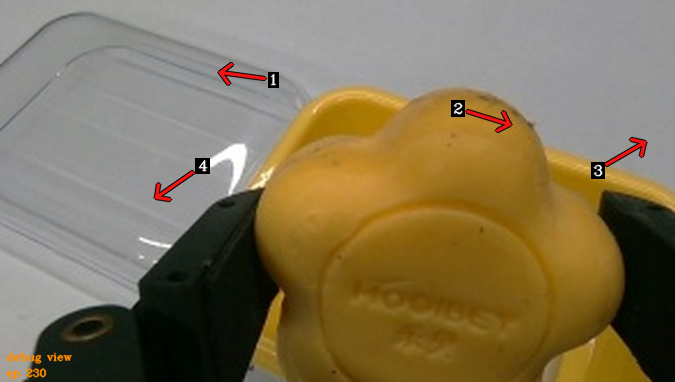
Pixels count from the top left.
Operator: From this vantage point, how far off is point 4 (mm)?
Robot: I'd say 200 millimeters.
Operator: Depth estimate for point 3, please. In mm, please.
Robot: Maybe 185 millimeters.
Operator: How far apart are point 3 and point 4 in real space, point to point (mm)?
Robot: Somewhere around 192 millimeters.
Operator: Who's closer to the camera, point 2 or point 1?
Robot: Point 2 is the nearer one.
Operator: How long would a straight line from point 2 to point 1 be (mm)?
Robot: ~185 millimeters
